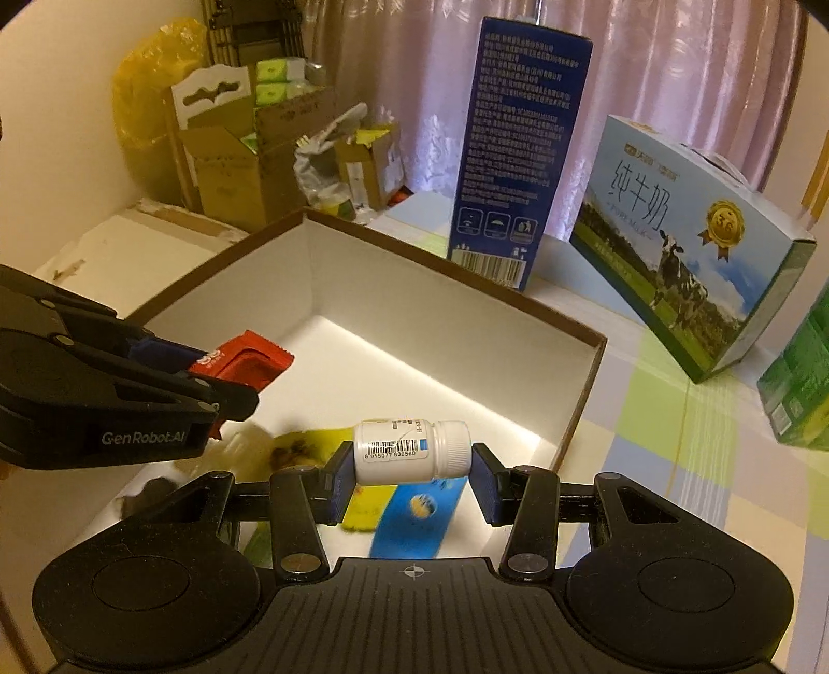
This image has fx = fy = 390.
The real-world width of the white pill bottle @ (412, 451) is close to 24 millimetres.
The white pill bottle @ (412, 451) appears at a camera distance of 132 millimetres.
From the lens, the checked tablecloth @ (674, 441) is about 303 millimetres away.
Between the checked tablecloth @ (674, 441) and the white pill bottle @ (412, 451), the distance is 305 millimetres.
